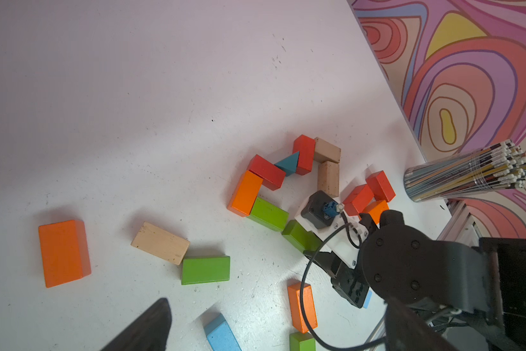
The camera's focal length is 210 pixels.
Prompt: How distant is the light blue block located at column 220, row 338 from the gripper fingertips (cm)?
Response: 23 centimetres, roughly.

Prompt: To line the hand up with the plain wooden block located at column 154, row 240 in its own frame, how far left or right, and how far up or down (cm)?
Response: Move the gripper 14 centimetres to the left and 8 centimetres down.

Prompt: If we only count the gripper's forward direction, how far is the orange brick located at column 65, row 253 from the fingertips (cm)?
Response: Close to 11 centimetres.

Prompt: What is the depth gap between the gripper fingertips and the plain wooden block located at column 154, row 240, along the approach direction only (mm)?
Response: It's 142 millimetres.

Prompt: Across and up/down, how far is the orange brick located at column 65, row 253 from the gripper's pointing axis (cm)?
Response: To center the orange brick located at column 65, row 253 on the tool axis, the gripper moves 22 centimetres to the left and 7 centimetres down.

